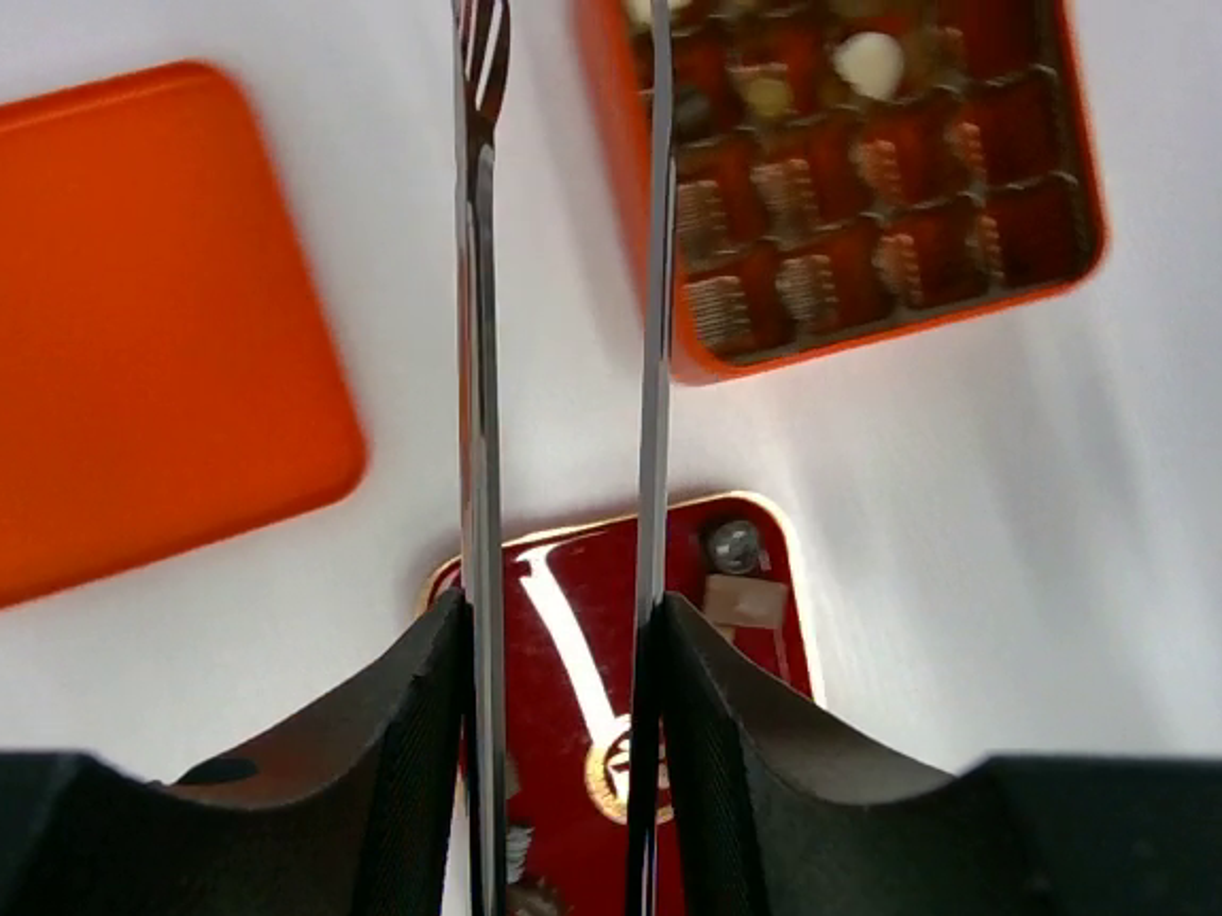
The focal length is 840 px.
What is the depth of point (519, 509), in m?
0.369
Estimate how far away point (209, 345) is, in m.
0.344
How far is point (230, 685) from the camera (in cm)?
35.8
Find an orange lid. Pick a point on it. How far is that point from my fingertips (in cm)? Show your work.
Where the fingertips would meet: pixel (561, 617), depth: about 14.9 cm
Orange lid: pixel (122, 392), depth: about 34.1 cm
Ahead = object depth - fingertip depth = 34.1 - 14.9 = 19.2 cm
Right of the fingertips: about -18.5 cm
Down from the fingertips: about -6.9 cm
Distance = sqrt(ahead^2 + right^2 + down^2) = sqrt(19.2^2 + (-18.5)^2 + (-6.9)^2) = 27.5 cm
